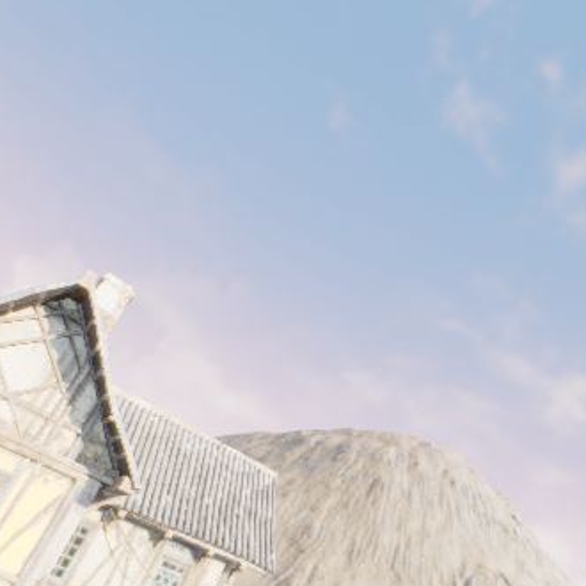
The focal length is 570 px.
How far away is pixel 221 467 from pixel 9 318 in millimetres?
7646

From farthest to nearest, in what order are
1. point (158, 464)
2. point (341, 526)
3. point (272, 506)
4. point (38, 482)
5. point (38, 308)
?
point (341, 526) → point (272, 506) → point (158, 464) → point (38, 308) → point (38, 482)

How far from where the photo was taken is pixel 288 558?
2561 inches

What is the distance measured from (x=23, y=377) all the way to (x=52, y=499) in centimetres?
221

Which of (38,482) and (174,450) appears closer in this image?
(38,482)

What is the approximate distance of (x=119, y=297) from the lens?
16428 mm

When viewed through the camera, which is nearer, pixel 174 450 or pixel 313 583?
pixel 174 450

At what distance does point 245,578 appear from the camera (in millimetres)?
60736

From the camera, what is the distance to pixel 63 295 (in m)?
11.2

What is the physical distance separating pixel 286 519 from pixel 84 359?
69.3 meters

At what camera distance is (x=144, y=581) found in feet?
43.2

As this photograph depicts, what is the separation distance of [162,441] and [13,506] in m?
6.02

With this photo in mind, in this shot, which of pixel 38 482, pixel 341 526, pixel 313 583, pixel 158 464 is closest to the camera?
pixel 38 482

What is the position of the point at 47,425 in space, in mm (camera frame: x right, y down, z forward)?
(-4256, 2465, 10585)

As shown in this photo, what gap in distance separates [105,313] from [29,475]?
3519mm

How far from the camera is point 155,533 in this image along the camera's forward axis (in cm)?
1368

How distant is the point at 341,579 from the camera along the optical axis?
61861 millimetres

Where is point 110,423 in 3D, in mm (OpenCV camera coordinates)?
(-3230, 2487, 10711)

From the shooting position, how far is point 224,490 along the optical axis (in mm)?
15674

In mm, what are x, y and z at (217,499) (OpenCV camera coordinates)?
(-2008, 5738, 15230)

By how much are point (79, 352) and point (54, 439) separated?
1.65 m

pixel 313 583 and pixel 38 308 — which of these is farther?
pixel 313 583

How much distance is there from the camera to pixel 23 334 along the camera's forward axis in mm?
11007
